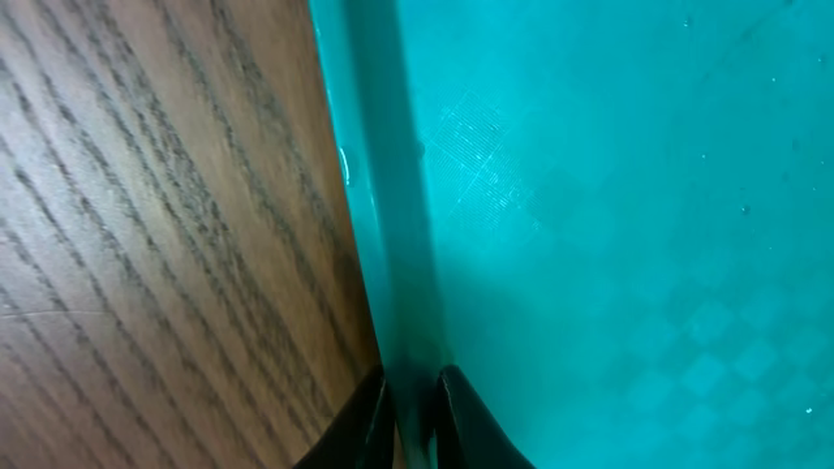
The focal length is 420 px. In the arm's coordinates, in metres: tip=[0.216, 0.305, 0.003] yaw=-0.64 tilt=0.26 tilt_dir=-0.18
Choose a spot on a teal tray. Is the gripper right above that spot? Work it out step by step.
Teal tray: pixel (587, 138)
Spot straight below the gripper: (412, 387)
Gap right in the image ≈ 0.039 m
Gap up in the image ≈ 0.054 m
Image right, in the arm's axes = (cos(yaw), sin(yaw)) = (cos(-0.64), sin(-0.64)) = (0.802, -0.597)
Image up, in the arm's axes = (-sin(yaw), cos(yaw)) = (0.597, 0.802)
Move = gap right · image right + gap up · image up = 0.039 · (0.802, -0.597) + 0.054 · (0.597, 0.802) = (0.064, 0.020) m
Goal = tip + move = (0.216, 0.305) + (0.064, 0.020) = (0.280, 0.325) m
Distance to move = √(0.064² + 0.020²) = 0.067 m
Lined up (within 0.02 m)? 0.067 ≥ 0.02, so no
